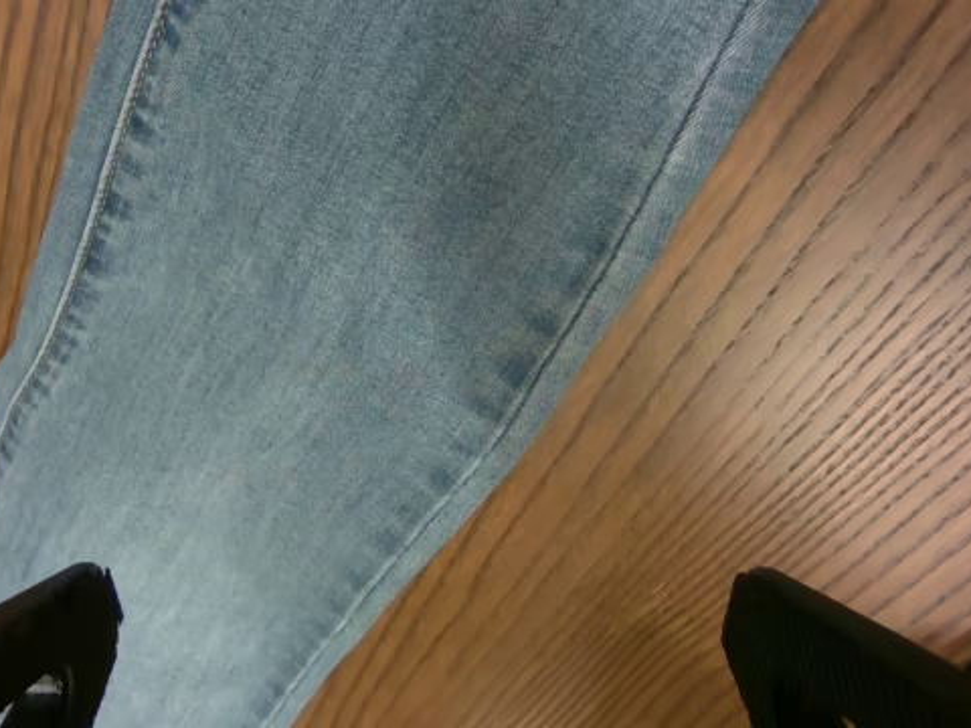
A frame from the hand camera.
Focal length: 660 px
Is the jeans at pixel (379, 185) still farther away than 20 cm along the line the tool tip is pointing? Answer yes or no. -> no
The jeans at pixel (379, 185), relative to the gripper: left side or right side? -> Left, that's it.
